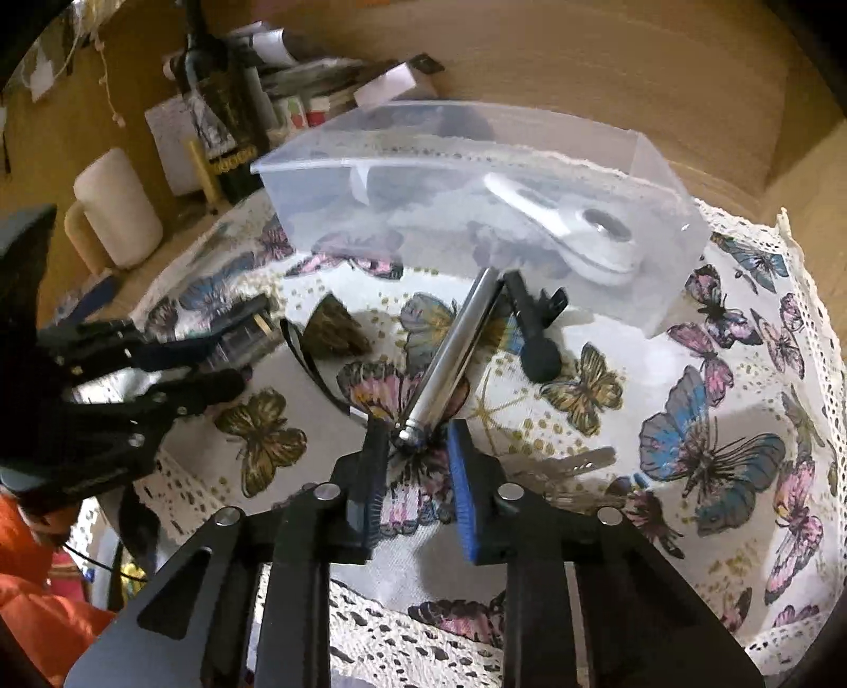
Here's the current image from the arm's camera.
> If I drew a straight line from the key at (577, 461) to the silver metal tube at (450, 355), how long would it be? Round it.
7 centimetres
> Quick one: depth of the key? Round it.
12 centimetres
